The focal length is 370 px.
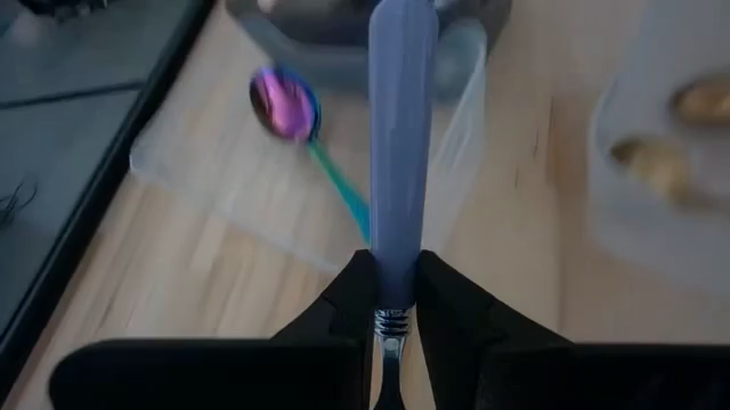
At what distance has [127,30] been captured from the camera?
2.686m

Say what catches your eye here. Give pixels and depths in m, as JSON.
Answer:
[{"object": "pale blue spoon", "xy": [399, 136], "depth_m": 0.086}]

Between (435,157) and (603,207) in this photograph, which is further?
(435,157)

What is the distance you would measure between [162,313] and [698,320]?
0.308m

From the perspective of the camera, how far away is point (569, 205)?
0.197m

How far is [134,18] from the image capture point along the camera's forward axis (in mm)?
2731

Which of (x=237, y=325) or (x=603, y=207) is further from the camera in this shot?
(x=237, y=325)

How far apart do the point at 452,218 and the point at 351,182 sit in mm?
75

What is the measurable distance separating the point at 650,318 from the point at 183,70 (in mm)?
464

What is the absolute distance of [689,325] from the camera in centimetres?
15.7

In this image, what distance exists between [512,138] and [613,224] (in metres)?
0.075

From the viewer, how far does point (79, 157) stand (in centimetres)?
209.3

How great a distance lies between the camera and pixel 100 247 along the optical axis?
0.318m

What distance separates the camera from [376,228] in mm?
93

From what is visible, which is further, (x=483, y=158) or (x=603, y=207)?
(x=483, y=158)

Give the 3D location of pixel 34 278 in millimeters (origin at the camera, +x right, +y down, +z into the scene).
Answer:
(-285, 60, 313)

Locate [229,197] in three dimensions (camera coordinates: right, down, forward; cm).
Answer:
(-10.9, -0.9, 29.1)

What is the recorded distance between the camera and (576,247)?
0.187 meters
